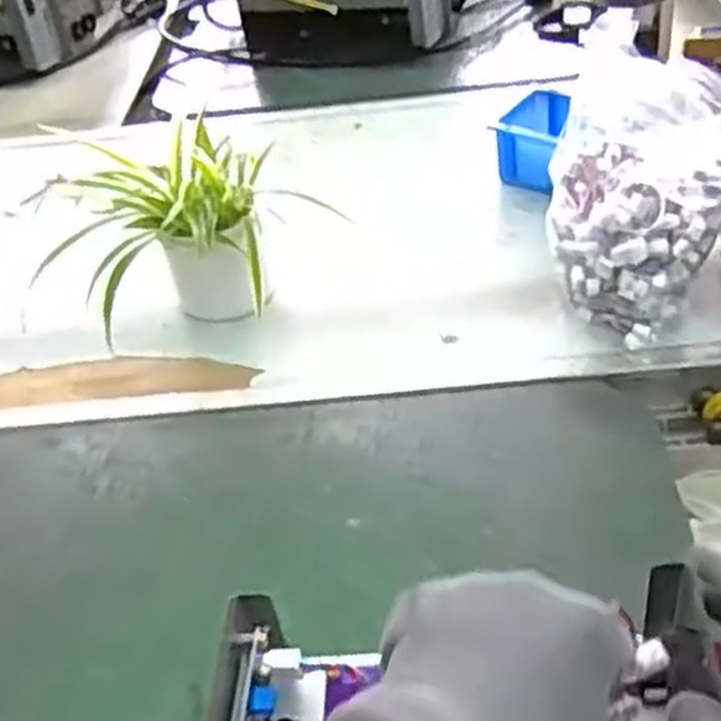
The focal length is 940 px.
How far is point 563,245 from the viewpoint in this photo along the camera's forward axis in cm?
79.3

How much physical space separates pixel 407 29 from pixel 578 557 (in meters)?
0.808

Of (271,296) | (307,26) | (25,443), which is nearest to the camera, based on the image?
(25,443)

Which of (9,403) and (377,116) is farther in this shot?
(377,116)

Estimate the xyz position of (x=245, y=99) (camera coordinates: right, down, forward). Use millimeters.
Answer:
(-162, -368, 1320)

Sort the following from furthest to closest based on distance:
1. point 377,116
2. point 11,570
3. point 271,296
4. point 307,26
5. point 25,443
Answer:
point 307,26 > point 377,116 > point 271,296 > point 25,443 > point 11,570

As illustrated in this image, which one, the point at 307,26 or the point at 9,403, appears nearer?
the point at 9,403

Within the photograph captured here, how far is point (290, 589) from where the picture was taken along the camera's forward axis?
671 mm

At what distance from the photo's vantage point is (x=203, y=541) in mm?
707

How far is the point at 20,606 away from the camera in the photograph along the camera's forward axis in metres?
0.683

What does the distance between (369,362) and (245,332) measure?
0.442 ft

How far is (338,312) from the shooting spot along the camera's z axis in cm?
88.1

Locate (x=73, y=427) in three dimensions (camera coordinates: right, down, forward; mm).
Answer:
(-242, 56, 815)

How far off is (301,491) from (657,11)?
70.6cm

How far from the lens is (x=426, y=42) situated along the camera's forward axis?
1236 millimetres

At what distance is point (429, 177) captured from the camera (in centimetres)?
103.7

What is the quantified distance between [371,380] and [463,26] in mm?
709

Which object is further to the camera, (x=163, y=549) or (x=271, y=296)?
(x=271, y=296)

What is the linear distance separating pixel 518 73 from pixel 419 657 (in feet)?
3.415

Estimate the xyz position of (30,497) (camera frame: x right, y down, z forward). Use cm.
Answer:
(-25.5, 10.5, 75.1)

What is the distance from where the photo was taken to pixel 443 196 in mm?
1004

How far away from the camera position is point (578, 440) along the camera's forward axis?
2.366 ft

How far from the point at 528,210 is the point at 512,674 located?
73.8 cm
